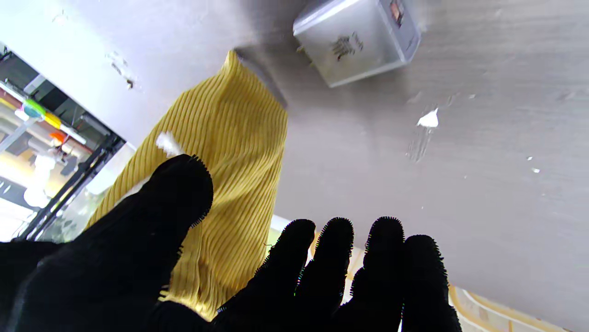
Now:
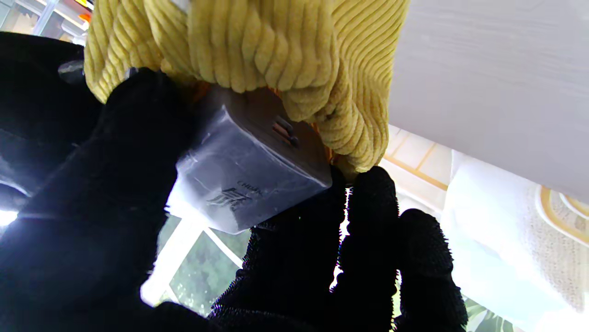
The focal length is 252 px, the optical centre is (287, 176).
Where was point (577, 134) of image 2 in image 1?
[438, 241]
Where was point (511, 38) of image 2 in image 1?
[368, 185]
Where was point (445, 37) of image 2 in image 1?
[333, 180]
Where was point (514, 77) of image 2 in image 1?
[382, 205]
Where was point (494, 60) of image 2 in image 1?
[366, 195]
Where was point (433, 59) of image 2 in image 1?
[333, 191]
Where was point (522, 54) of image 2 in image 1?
[378, 193]
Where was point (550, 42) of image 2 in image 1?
[388, 188]
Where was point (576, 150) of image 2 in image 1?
[445, 252]
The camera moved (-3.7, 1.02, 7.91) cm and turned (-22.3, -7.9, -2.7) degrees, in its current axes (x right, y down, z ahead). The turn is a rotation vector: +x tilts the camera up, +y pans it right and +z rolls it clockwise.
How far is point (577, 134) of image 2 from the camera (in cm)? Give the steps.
In image 1: (438, 241)
Lens distortion: too large to triangulate
Depth ≈ 24.5 cm
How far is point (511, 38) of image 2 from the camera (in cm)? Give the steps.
In image 1: (368, 185)
Lens distortion: small
Corrected for the turn = (368, 185) rotated by (22.3, 7.9, 2.7) degrees = (417, 86)
Parallax in x = 417 − 511 = -94 px
Pixels from centre = 417 − 287 = 130 px
Depth = (focal length × move right − pixels from centre × move ahead) ÷ parallax = (252 × (-3.7) − 130 × 7.91) ÷ (-94) = (-932.4 − 1028.3) ÷ (-94) = -1960.7 ÷ (-94) = 20.9 cm
